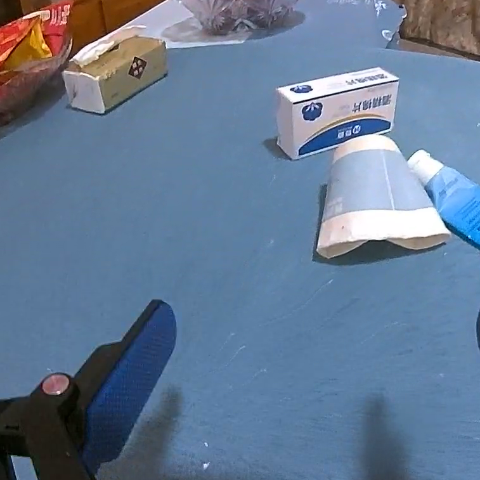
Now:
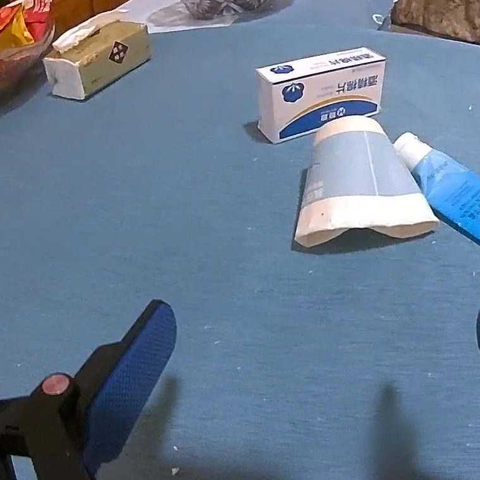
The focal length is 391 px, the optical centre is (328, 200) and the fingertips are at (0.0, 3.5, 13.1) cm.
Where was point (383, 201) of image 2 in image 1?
[399, 215]
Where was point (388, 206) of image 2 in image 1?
[403, 219]
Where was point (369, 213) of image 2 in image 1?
[386, 226]
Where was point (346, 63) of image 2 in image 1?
[362, 83]
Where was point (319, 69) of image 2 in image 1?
[336, 89]
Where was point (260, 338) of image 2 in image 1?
[278, 343]
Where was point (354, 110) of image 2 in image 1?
[369, 127]
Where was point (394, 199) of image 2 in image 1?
[409, 213]
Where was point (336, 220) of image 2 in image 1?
[356, 233]
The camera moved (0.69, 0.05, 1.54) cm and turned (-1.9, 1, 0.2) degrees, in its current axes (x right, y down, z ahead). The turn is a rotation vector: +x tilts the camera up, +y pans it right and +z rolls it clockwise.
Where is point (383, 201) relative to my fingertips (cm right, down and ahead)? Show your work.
Match in image 1: (399, 215)
Lens distortion: small
Corrected for the turn = (399, 215) rotated by (1.9, -1, -0.2) degrees = (392, 202)
Shift in x = 392 − 383 = 9 px, too small to triangulate
Depth ≈ 21.7 cm
Right of the camera = (x − centre x) × depth ÷ focal length = (383 − 328) × 21.7 ÷ 391 = 3.1 cm
Down from the camera = (y − centre y) × depth ÷ focal length = (201 − 200) × 21.7 ÷ 391 = 0.1 cm
Offset = (right, down, depth) − fingertips = (3.1, 0.1, 21.7) − (0.0, 3.5, 13.1) = (3.1, -3.4, 8.6) cm
Between the fingers? no
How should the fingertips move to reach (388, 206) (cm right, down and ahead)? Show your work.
Match in image 1: (403, 219)
Lens distortion: small
Corrected for the turn = (403, 219) rotated by (1.9, -1, -0.2) degrees = (396, 206)
Shift in x = 396 − 388 = 8 px, too small to triangulate
Depth ≈ 21.7 cm
Right of the camera = (x − centre x) × depth ÷ focal length = (388 − 328) × 21.7 ÷ 391 = 3.3 cm
Down from the camera = (y − centre y) × depth ÷ focal length = (206 − 200) × 21.7 ÷ 391 = 0.3 cm
Offset = (right, down, depth) − fingertips = (3.3, 0.3, 21.7) − (0.0, 3.5, 13.1) = (3.3, -3.2, 8.6) cm
Between the fingers? no
